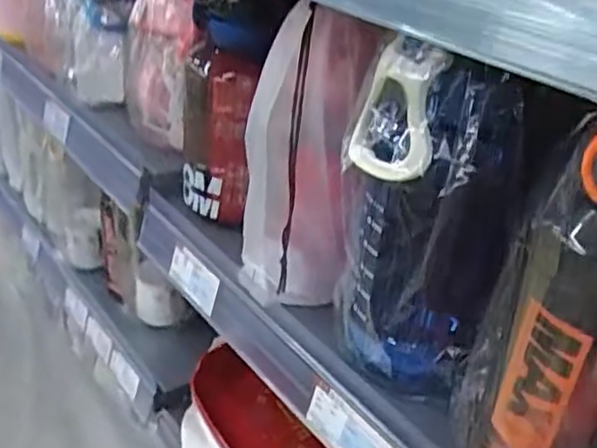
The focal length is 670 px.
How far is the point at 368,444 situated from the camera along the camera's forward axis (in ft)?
1.367

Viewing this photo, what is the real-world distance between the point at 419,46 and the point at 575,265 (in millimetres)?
136

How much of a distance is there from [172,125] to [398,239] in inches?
13.66

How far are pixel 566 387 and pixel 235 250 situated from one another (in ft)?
0.987

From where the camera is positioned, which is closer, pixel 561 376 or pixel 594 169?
pixel 594 169

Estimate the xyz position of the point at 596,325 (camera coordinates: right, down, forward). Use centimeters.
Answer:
(13.0, 4.4, 28.8)

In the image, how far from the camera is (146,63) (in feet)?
2.168

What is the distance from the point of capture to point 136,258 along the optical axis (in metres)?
0.842

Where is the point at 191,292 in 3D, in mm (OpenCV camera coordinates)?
(-90, 58, 565)

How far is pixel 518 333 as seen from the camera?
1.029 feet

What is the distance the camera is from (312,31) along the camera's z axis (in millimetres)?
408

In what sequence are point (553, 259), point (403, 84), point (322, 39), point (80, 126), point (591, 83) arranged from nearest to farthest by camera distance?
1. point (591, 83)
2. point (553, 259)
3. point (403, 84)
4. point (322, 39)
5. point (80, 126)

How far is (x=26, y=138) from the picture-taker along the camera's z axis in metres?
1.020

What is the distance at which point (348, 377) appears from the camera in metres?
0.430

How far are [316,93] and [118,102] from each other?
0.388 meters

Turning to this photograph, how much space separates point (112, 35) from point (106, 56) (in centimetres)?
2.6

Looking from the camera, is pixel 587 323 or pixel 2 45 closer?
pixel 587 323

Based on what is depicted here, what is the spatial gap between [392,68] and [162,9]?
0.346 meters

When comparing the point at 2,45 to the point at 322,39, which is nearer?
the point at 322,39

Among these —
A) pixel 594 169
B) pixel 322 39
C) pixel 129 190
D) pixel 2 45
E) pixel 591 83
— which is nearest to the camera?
pixel 591 83

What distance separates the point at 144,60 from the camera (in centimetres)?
66.1

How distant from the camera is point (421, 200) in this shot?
35.6cm

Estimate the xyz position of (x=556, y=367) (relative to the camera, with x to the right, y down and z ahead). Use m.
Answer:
(0.118, 0.065, 0.300)
